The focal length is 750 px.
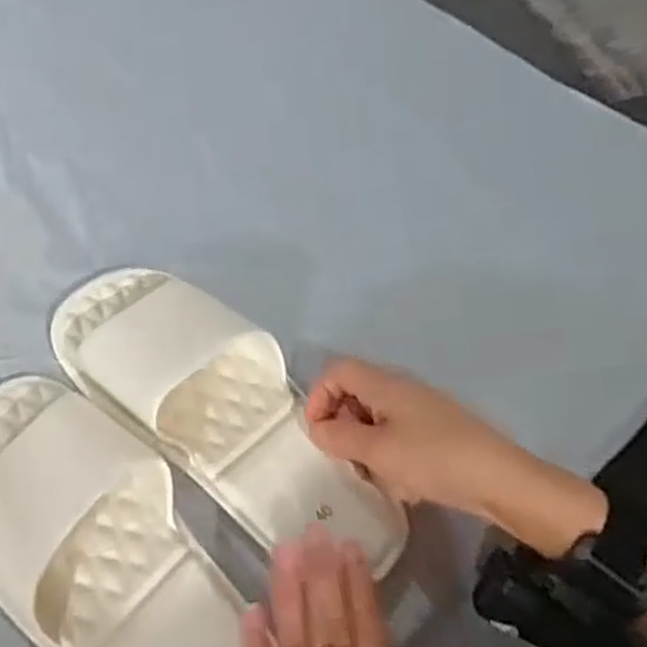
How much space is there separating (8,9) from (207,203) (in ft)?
0.96

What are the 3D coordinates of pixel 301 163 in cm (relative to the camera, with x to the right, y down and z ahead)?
(-1.8, -12.6, 58.3)

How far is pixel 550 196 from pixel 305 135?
18.2 centimetres

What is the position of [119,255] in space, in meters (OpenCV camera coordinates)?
(-0.143, -0.048, 0.513)

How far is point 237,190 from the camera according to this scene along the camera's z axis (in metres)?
0.57

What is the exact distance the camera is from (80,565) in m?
0.40

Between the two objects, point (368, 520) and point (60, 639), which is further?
point (368, 520)

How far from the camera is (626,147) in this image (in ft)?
1.96

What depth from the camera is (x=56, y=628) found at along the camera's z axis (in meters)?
0.39

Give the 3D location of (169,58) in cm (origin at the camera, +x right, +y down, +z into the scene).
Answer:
(-13.0, -22.8, 61.1)

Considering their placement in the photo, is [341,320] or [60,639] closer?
[60,639]

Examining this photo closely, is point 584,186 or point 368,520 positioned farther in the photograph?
point 584,186

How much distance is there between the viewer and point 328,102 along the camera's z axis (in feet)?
1.99

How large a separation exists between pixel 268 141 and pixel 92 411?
268 millimetres

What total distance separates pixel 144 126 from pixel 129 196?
70 millimetres

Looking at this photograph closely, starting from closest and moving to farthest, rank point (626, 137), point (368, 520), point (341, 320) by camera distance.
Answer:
point (368, 520)
point (341, 320)
point (626, 137)

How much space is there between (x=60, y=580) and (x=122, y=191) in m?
0.27

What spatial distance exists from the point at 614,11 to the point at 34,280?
611 mm

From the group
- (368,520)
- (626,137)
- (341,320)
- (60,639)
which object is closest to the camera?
(60,639)

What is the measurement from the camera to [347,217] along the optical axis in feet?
1.88

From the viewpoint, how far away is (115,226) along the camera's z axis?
1.717 ft

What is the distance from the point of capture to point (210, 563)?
413 millimetres

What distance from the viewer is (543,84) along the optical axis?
0.67 meters
